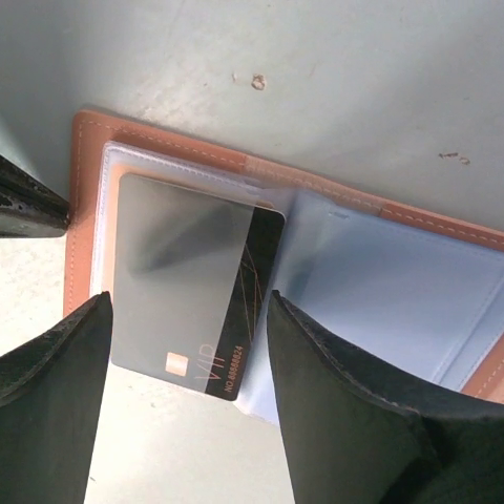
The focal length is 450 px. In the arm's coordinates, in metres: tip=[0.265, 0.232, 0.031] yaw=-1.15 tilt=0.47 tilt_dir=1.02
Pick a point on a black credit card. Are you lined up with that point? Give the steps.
Black credit card: pixel (196, 240)
Going straight down, the gripper lands at: (196, 286)
Gap right in the image: about 0.000 m
Gap up in the image: about 0.017 m
Image right, in the arm's axes = (cos(yaw), sin(yaw)) = (cos(-1.15), sin(-1.15)) = (0.408, -0.913)
Image up, in the arm's axes = (-sin(yaw), cos(yaw)) = (0.913, 0.408)
Move = gap right * image right + gap up * image up = 0.000 * (0.408, -0.913) + 0.017 * (0.913, 0.408) = (0.016, 0.007) m
New position = tip + move = (0.265, 0.232) + (0.016, 0.007) = (0.281, 0.239) m
Length of the move = sqrt(0.016^2 + 0.007^2) = 0.017 m
Lined up (within 0.02 m)? 0.017 < 0.02, so yes
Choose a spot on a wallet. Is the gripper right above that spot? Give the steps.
Wallet: pixel (435, 289)
Going straight down, the gripper lands at: (196, 286)
Gap right in the image: about 0.077 m
Gap up in the image: about 0.007 m
Image right, in the arm's axes = (cos(yaw), sin(yaw)) = (cos(-1.15), sin(-1.15)) = (0.408, -0.913)
Image up, in the arm's axes = (-sin(yaw), cos(yaw)) = (0.913, 0.408)
Move = gap right * image right + gap up * image up = 0.077 * (0.408, -0.913) + 0.007 * (0.913, 0.408) = (0.038, -0.067) m
New position = tip + move = (0.265, 0.232) + (0.038, -0.067) = (0.303, 0.165) m
Length of the move = sqrt(0.038^2 + (-0.067)^2) = 0.077 m
Lined up (within 0.02 m)? 0.077 >= 0.02, so no
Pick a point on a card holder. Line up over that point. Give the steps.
Card holder: pixel (101, 128)
Going straight down, the gripper lands at: (196, 286)
Gap right in the image: about -0.034 m
Gap up in the image: about 0.051 m
Image right, in the arm's axes = (cos(yaw), sin(yaw)) = (cos(-1.15), sin(-1.15)) = (0.408, -0.913)
Image up, in the arm's axes = (-sin(yaw), cos(yaw)) = (0.913, 0.408)
Move = gap right * image right + gap up * image up = -0.034 * (0.408, -0.913) + 0.051 * (0.913, 0.408) = (0.033, 0.052) m
New position = tip + move = (0.265, 0.232) + (0.033, 0.052) = (0.298, 0.284) m
Length of the move = sqrt(0.033^2 + 0.052^2) = 0.062 m
Lined up already (within 0.02 m)? 0.062 >= 0.02, so no
